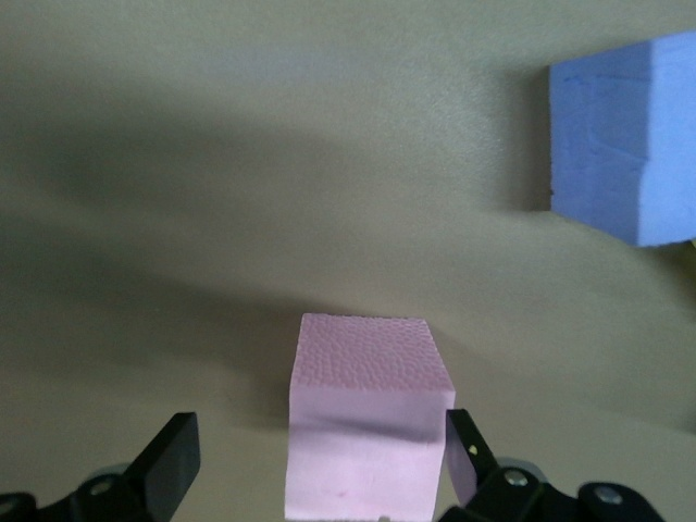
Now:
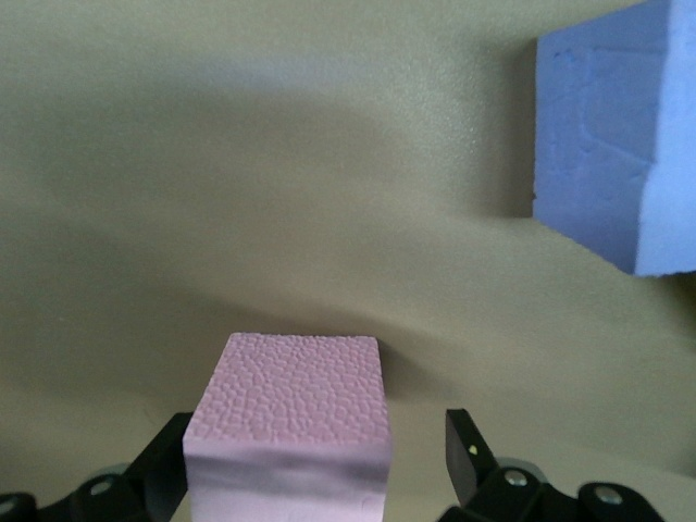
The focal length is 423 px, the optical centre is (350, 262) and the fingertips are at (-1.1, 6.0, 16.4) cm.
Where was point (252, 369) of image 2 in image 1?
[329, 339]
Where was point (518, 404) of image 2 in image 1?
[544, 373]
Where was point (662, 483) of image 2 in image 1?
[672, 441]
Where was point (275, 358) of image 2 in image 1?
[345, 332]
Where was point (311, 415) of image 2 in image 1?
[387, 372]
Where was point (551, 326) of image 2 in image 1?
[570, 303]
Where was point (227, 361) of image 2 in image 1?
[307, 333]
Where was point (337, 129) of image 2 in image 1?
[389, 144]
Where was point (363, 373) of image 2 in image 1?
[421, 344]
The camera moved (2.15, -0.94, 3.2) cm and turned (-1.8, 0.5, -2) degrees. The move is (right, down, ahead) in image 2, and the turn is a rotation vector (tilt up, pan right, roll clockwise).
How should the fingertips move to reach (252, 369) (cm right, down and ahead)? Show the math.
Match in image 1: (329, 339)
Lens distortion: small
Without the rotation = (329, 339) rotated by (1.8, -0.5, 2) degrees = (323, 325)
Shift in x = 323 − 252 = 71 px
Pixels from centre = 323 − 350 = -27 px
Depth = (focal length × move right − pixels from centre × move ahead) / shift = (423 × 2.15 − (-27) × 3.2) / 71 = (909.45 − (-86.4)) / 71 = 995.85 / 71 = 14.0 cm
Right of the camera = (x − centre x) × depth / focal length = (252 − 350) × 14.0 / 423 = -3.2 cm
Down from the camera = (y − centre y) × depth / focal length = (369 − 262) × 14.0 / 423 = 3.5 cm
Offset = (right, down, depth) − fingertips = (-3.2, 3.5, 14.0) − (-1.1, 6.0, 16.4) = (-2.1, -2.5, -2.4) cm
Between the fingers? no
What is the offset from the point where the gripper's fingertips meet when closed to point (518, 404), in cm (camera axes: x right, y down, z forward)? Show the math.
Match in image 1: (544, 373)
Lens distortion: small
Without the rotation = (544, 373) rotated by (1.8, -0.5, 2) degrees = (534, 365)
Shift in y = 365 − 404 = -39 px
Pixels from centre = 365 − 262 = 103 px
Depth = (focal length × move down − pixels from centre × move ahead) / shift = (423 × (-0.94) − 103 × 3.2) / (-39) = (-397.62 − 329.6) / (-39) = -727.22 / (-39) = 18.6 cm
Right of the camera = (x − centre x) × depth / focal length = (518 − 350) × 18.6 / 423 = 7.4 cm
Down from the camera = (y − centre y) × depth / focal length = (404 − 262) × 18.6 / 423 = 6.2 cm
Offset = (right, down, depth) − fingertips = (7.4, 6.2, 18.6) − (-1.1, 6.0, 16.4) = (8.5, 0.2, 2.2) cm
Between the fingers? no
